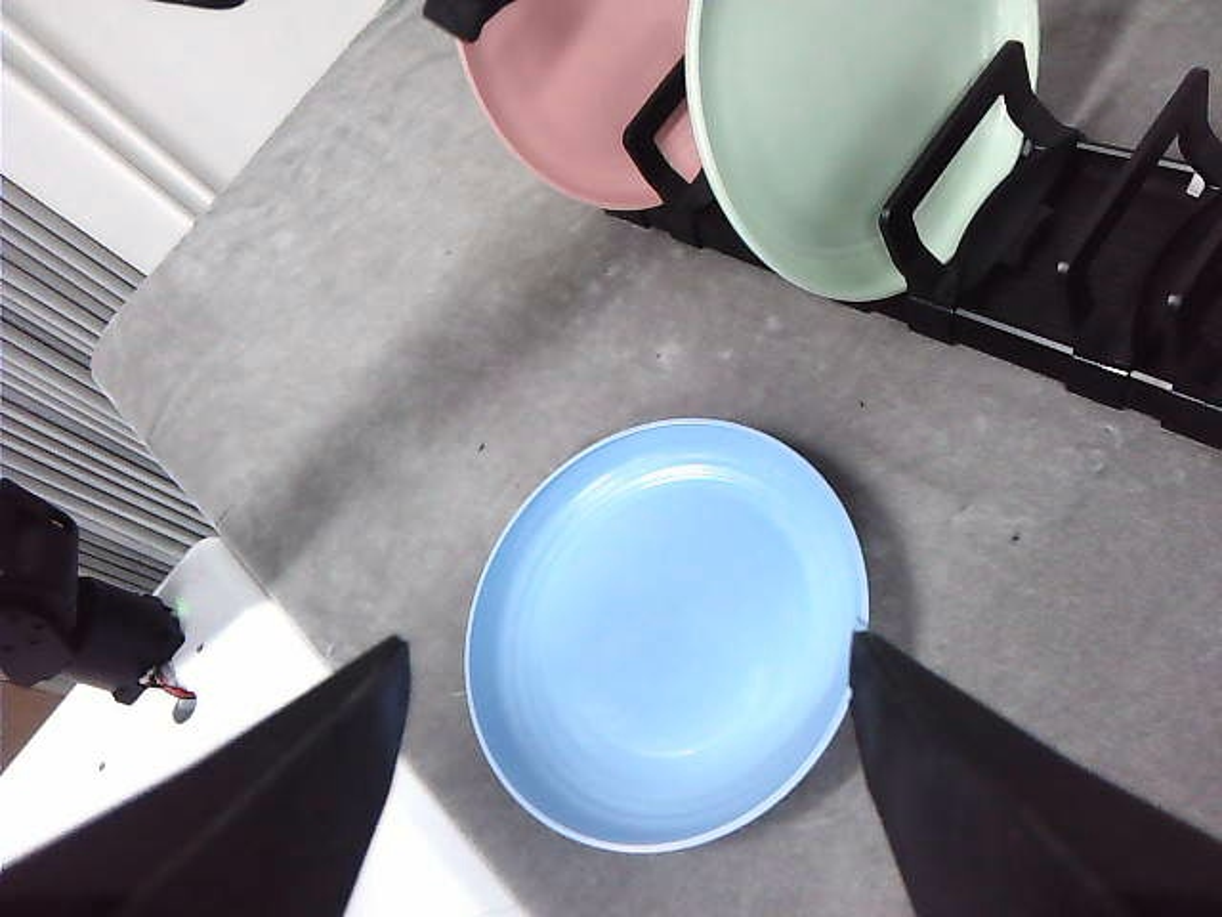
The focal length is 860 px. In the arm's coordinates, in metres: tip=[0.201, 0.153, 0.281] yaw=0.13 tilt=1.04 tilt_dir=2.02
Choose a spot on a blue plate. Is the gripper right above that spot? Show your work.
Blue plate: at (669, 610)
Spot straight below the gripper: (954, 892)
Error right in the picture: about -0.100 m
Error up in the picture: about 0.121 m
Picture right, in the arm's axes = (cos(yaw), sin(yaw)) = (cos(0.13), sin(0.13)) = (0.992, 0.130)
Picture up, in the arm's axes = (-sin(yaw), cos(yaw)) = (-0.130, 0.992)
Move = error right * picture right + error up * picture up = -0.100 * (0.992, 0.130) + 0.121 * (-0.130, 0.992) = (-0.115, 0.107) m
New position = tip + move = (0.201, 0.153) + (-0.115, 0.107) = (0.086, 0.260) m
Length of the move = sqrt((-0.115)^2 + 0.107^2) = 0.157 m
Lined up (within 0.02 m)? 0.157 >= 0.02, so no
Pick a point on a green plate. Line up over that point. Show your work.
Green plate: at (816, 96)
Spot straight below the gripper: (954, 892)
Error right in the picture: about 0.022 m, after correcting for the viewing angle (in raw pixels, the point is left of the landing spot)
Error up in the picture: about 0.302 m
Picture right, in the arm's axes = (cos(yaw), sin(yaw)) = (cos(0.13), sin(0.13)) = (0.992, 0.130)
Picture up, in the arm's axes = (-sin(yaw), cos(yaw)) = (-0.130, 0.992)
Move = error right * picture right + error up * picture up = 0.022 * (0.992, 0.130) + 0.302 * (-0.130, 0.992) = (-0.017, 0.302) m
New position = tip + move = (0.201, 0.153) + (-0.017, 0.302) = (0.184, 0.455) m
Length of the move = sqrt((-0.017)^2 + 0.302^2) = 0.302 m
Lined up before moving (within 0.02 m)? 0.302 >= 0.02, so no
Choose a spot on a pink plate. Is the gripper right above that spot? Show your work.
Pink plate: at (562, 71)
Spot straight below the gripper: (954, 892)
Error right in the picture: about -0.113 m
Error up in the picture: about 0.412 m
Picture right, in the arm's axes = (cos(yaw), sin(yaw)) = (cos(0.13), sin(0.13)) = (0.992, 0.130)
Picture up, in the arm's axes = (-sin(yaw), cos(yaw)) = (-0.130, 0.992)
Move = error right * picture right + error up * picture up = -0.113 * (0.992, 0.130) + 0.412 * (-0.130, 0.992) = (-0.166, 0.394) m
New position = tip + move = (0.201, 0.153) + (-0.166, 0.394) = (0.035, 0.547) m
Length of the move = sqrt((-0.166)^2 + 0.394^2) = 0.428 m
Lined up (within 0.02 m)? 0.428 >= 0.02, so no
